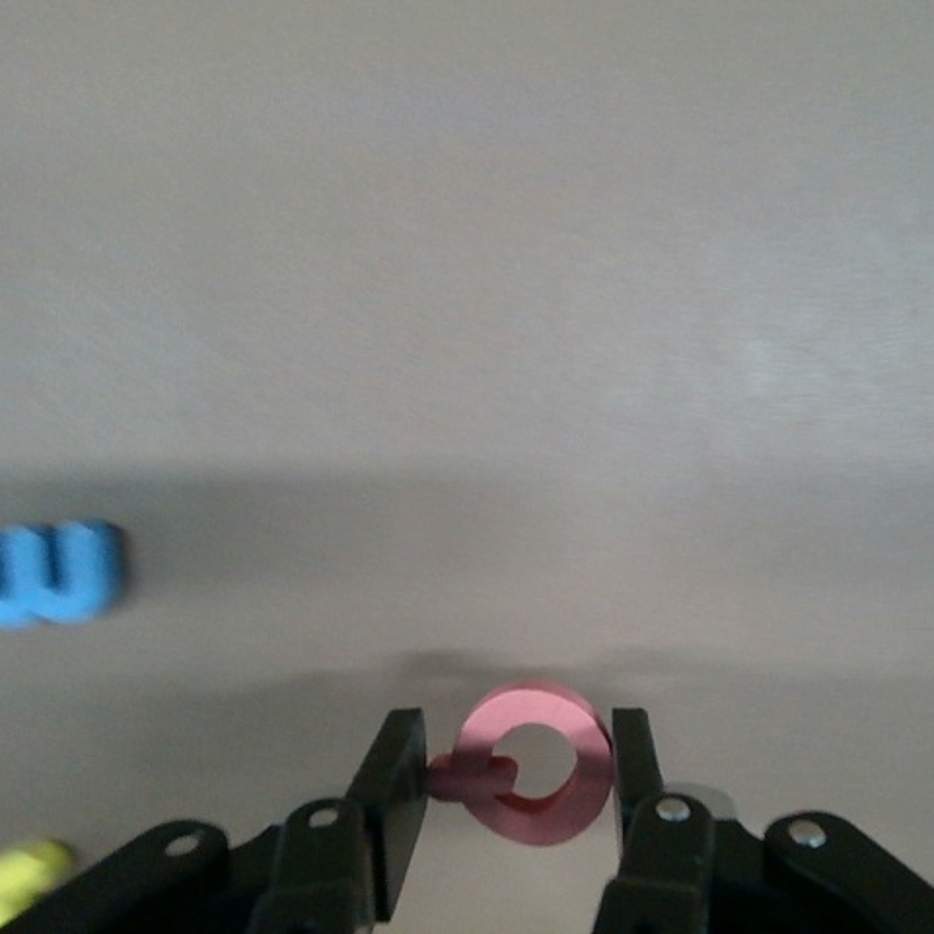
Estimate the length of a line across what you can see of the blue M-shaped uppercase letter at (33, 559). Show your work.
Actual span ≈ 2.3 cm
Endpoints: (31, 527), (37, 620)
Span in the image = √((37 − 31)² + (620 − 527)²) = 93 px
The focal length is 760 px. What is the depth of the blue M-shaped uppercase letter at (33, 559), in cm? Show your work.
Depth = focal length × actual span / span in the image = 760 × 2.3 / 93 = 18.8 cm
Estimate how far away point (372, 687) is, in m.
0.20
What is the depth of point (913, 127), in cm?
20.6
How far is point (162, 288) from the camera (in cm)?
19.4
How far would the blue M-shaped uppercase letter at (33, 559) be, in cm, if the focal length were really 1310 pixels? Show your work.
Depth = focal length × actual span / span in the image = 1310 × 2.3 / 93 = 32.4 cm
